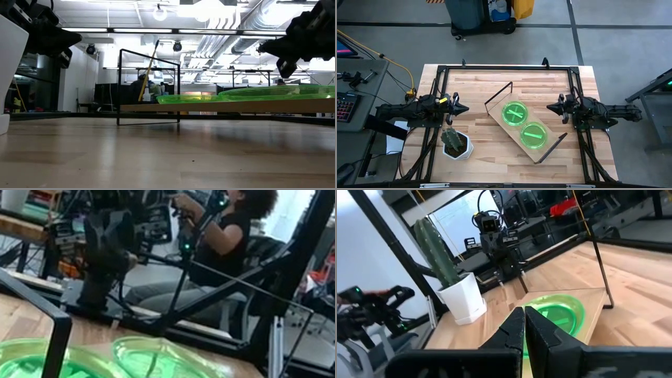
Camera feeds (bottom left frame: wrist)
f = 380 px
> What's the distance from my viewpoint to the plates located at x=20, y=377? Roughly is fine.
36 centimeters
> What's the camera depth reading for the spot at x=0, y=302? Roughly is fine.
67 centimeters
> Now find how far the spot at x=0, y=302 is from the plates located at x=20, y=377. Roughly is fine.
35 centimeters
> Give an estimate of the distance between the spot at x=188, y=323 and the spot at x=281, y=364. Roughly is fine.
22 centimeters
